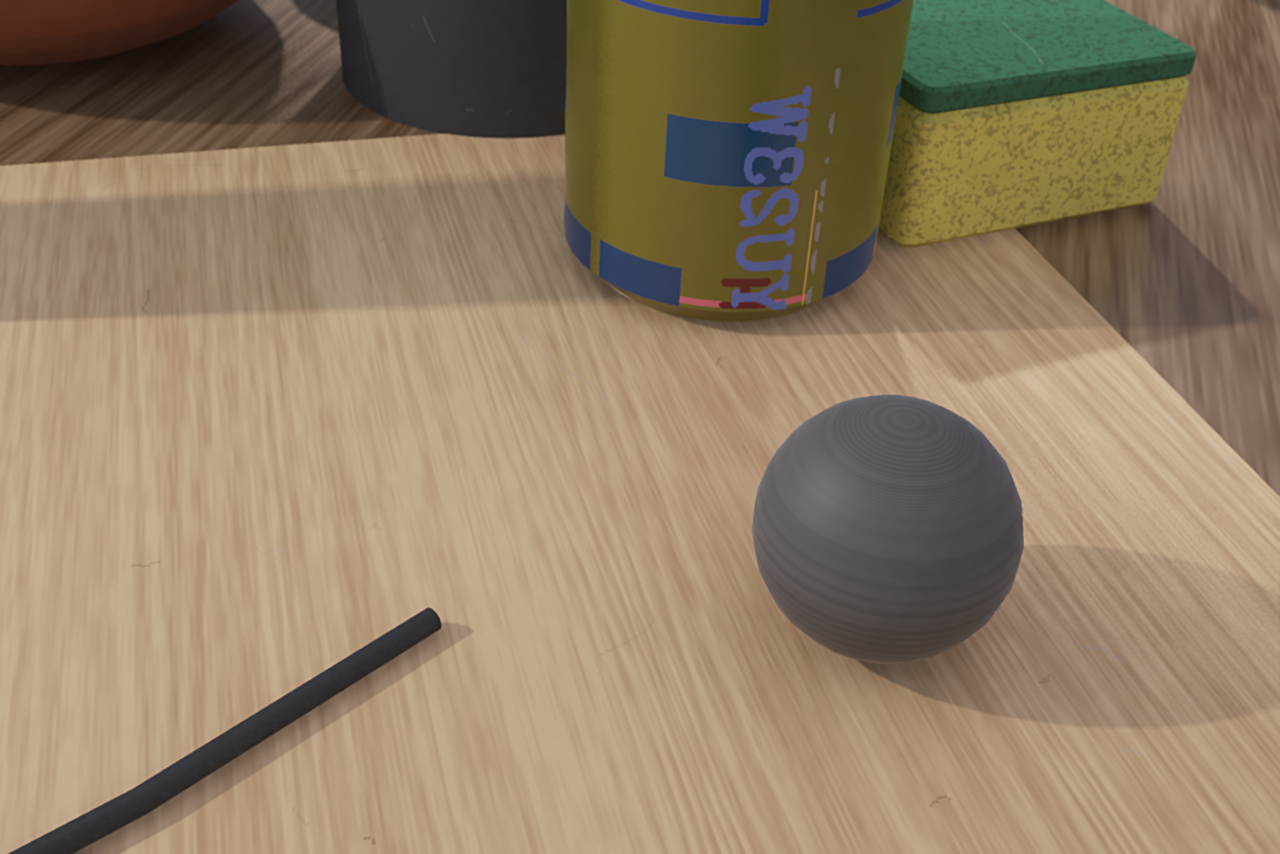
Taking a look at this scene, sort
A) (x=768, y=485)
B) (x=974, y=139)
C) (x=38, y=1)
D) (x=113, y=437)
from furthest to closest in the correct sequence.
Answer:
(x=38, y=1)
(x=974, y=139)
(x=113, y=437)
(x=768, y=485)

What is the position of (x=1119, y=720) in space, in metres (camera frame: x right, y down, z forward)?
(0.071, 0.043, 0.215)

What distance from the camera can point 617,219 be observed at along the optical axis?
0.290 metres

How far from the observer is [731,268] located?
0.286m

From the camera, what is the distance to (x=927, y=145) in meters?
0.313

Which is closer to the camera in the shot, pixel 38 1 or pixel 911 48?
pixel 911 48

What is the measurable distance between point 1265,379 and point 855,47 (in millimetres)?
108

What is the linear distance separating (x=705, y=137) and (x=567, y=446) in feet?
0.207

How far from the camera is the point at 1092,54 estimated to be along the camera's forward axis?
32.5 cm

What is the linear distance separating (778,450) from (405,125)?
192mm

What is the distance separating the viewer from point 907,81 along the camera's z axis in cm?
31.1

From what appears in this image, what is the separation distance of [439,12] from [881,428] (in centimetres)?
19.5

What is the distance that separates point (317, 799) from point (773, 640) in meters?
0.072

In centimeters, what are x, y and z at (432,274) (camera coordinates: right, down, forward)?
(-4.4, -3.3, 31.1)

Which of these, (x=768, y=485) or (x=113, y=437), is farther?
(x=113, y=437)

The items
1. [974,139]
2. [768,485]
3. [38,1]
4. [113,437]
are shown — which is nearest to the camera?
[768,485]

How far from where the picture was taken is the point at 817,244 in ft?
0.947

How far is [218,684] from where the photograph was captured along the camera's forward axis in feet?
0.698

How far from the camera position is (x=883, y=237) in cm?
33.3

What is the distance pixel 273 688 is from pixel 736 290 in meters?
0.124

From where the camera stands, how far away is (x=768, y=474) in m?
0.214

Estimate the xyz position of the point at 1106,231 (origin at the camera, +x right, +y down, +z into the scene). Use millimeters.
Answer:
(109, -46, 341)

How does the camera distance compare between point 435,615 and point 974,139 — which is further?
point 974,139
